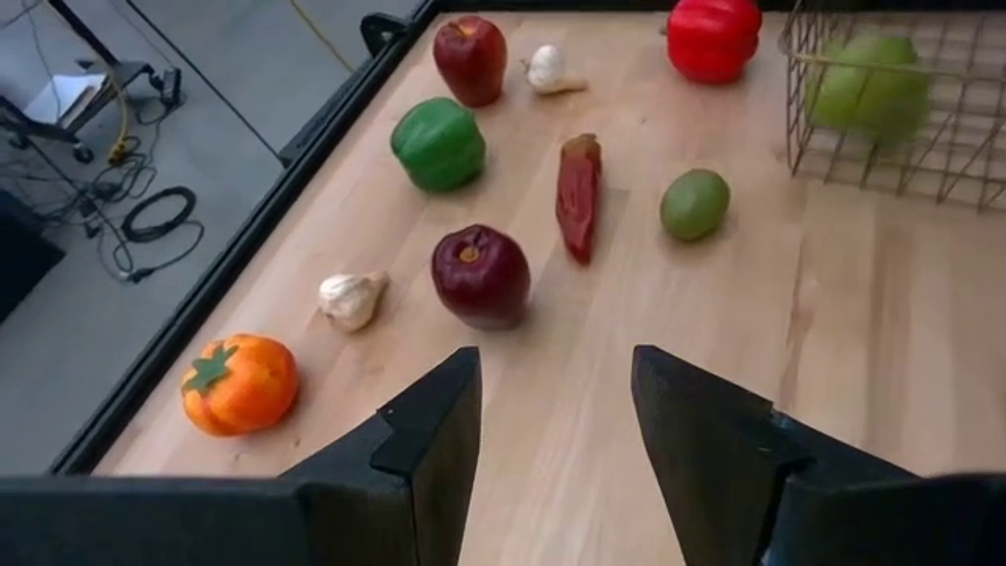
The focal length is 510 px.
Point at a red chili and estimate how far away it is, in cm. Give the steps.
Position in the image: (577, 194)
Endpoints: (556, 196), (597, 200)
Span in the image = √((597 - 556)² + (200 - 196)²) = 41 px
Physical span ≈ 3.5 cm
Depth = focal length × physical span / span in the image = 510 × 3.5 / 41 = 43.5 cm
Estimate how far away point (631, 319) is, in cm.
39.0
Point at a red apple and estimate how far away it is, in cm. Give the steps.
Position in the image: (480, 261)
Endpoints: (480, 225), (480, 327)
Span in the image = 327 - 225 = 102 px
Physical span ≈ 7.5 cm
Depth = focal length × physical span / span in the image = 510 × 7.5 / 102 = 37.5 cm
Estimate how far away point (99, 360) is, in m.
1.677
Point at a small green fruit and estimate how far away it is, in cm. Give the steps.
Position in the image: (697, 197)
Endpoints: (668, 232), (722, 178)
Span in the image = √((722 - 668)² + (232 - 178)²) = 76 px
Physical span ≈ 5.9 cm
Depth = focal length × physical span / span in the image = 510 × 5.9 / 76 = 39.6 cm
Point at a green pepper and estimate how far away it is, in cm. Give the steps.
Position in the image: (437, 143)
Endpoints: (415, 106), (464, 181)
Span in the image = √((464 - 415)² + (181 - 106)²) = 90 px
Physical span ≈ 8.2 cm
Depth = focal length × physical span / span in the image = 510 × 8.2 / 90 = 46.5 cm
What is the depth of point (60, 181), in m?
2.284
